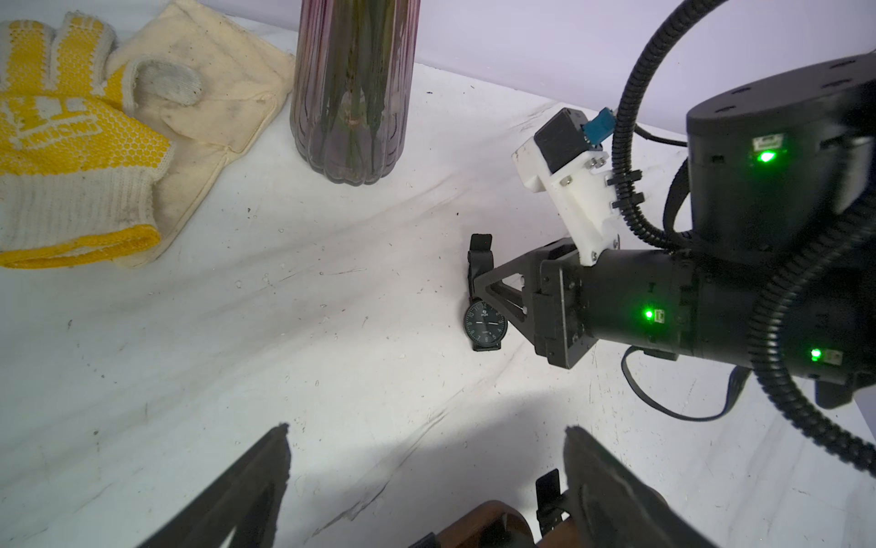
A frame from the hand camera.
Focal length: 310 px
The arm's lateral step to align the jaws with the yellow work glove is 23.6 centimetres to the left.
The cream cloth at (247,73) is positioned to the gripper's left.
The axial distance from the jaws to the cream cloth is 28.1 centimetres.
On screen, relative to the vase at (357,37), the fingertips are lower.
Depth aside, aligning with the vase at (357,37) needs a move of 4.6 centimetres to the left and 12.3 centimetres up.
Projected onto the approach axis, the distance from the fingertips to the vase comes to 17.4 centimetres.
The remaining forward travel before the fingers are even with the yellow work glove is 15.5 centimetres.
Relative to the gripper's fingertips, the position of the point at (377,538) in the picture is lower.
